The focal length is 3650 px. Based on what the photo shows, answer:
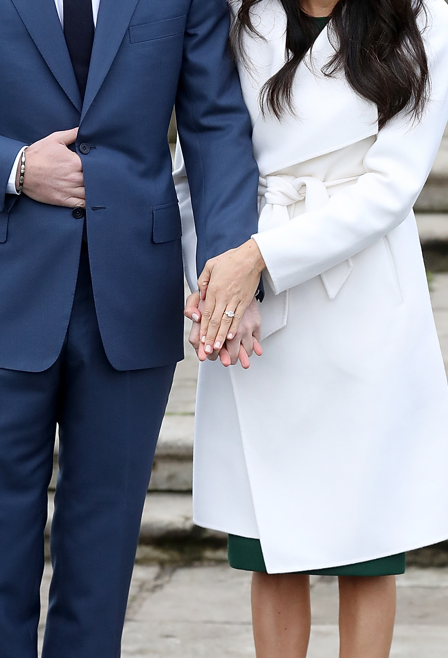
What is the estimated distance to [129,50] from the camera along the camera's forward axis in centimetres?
607

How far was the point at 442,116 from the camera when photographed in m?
6.27

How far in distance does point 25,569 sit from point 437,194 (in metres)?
7.80

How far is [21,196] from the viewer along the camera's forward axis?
6.05 meters

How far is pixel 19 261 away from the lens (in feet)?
19.9

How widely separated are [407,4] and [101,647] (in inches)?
49.1

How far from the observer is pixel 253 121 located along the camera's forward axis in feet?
20.8

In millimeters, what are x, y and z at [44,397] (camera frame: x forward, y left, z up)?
(6162, 304, -115)

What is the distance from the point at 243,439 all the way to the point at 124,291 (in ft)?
1.34

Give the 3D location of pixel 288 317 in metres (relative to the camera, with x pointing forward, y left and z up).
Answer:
(6.30, -0.11, 0.02)

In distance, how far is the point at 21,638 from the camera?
6.33 meters

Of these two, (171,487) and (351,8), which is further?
(171,487)

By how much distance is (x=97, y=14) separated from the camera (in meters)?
6.06

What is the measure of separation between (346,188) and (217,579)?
3.77 metres

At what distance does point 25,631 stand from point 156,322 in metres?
0.60

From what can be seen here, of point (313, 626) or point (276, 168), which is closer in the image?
point (276, 168)

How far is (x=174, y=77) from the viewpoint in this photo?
6219 mm

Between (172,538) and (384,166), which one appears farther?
(172,538)

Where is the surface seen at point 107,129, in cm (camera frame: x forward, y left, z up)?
(607, 19, 33)

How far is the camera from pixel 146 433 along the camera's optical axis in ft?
20.8

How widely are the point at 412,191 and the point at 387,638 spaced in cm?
83
